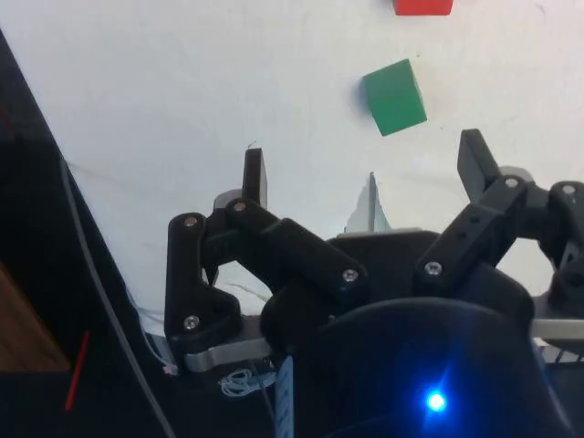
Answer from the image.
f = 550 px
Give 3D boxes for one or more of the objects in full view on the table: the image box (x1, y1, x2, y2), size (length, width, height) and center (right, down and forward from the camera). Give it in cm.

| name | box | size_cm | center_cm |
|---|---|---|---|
| green cube | [363, 59, 427, 136] | [5.1, 4.6, 5.3] | [10.8, -13.0, 58.7] |

